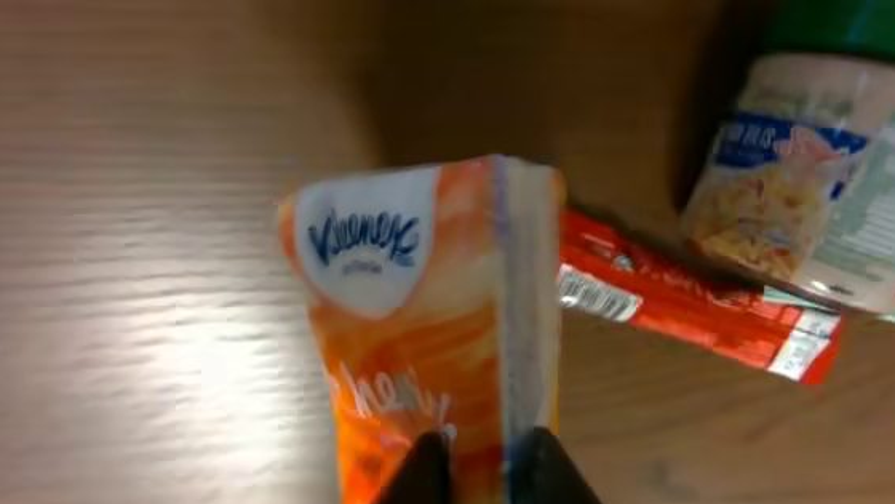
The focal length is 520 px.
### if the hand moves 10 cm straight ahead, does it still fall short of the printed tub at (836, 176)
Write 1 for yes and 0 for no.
0

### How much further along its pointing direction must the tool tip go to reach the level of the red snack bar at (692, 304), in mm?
Around 108 mm forward.

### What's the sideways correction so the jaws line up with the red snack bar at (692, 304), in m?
About 0.082 m right.

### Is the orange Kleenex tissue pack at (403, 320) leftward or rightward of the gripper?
Left for the orange Kleenex tissue pack at (403, 320).

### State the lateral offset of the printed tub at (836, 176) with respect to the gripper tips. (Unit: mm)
93 mm right to line up with the printed tub at (836, 176).

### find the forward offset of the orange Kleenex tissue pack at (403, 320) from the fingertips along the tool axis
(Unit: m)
Approx. 0.008 m.

